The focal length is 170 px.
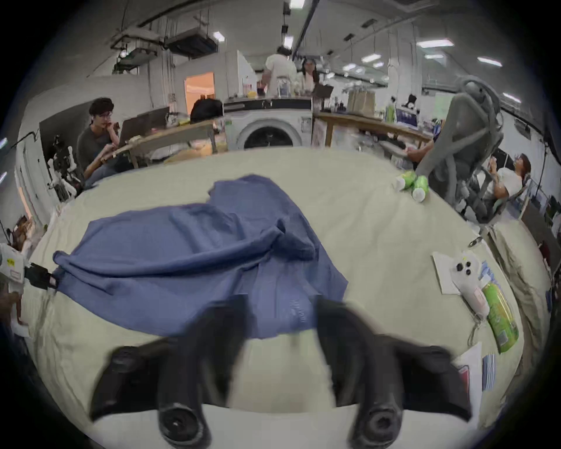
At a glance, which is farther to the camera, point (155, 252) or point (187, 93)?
point (187, 93)

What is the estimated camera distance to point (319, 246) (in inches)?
9.10

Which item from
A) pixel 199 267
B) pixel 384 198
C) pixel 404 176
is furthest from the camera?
pixel 404 176

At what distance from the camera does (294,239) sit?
0.713 feet

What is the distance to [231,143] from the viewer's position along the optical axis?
102.9cm

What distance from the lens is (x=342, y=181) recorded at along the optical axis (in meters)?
0.436

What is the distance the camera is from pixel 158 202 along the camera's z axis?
14.78 inches

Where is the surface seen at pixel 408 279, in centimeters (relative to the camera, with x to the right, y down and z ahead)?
(19.0, 8.1, 19.1)

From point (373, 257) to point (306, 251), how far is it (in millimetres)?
111

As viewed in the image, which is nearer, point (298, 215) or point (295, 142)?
point (298, 215)

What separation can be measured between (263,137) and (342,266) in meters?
1.058

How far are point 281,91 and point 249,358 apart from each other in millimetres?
1311

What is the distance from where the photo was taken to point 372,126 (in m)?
0.911

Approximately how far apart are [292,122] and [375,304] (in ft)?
3.577

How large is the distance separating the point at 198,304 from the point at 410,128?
1.786 meters

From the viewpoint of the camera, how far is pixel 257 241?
0.708ft

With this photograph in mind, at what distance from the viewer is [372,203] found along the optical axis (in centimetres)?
34.6

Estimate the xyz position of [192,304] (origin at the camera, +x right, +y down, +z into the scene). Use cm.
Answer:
(-10.7, 9.7, 16.9)

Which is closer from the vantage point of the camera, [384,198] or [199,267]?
[199,267]

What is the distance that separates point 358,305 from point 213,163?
0.673 metres

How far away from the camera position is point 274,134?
3.335ft

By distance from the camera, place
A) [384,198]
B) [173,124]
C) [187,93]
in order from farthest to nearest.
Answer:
[187,93] → [173,124] → [384,198]

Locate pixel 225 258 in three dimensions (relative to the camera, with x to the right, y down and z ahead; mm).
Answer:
(-73, 44, 208)
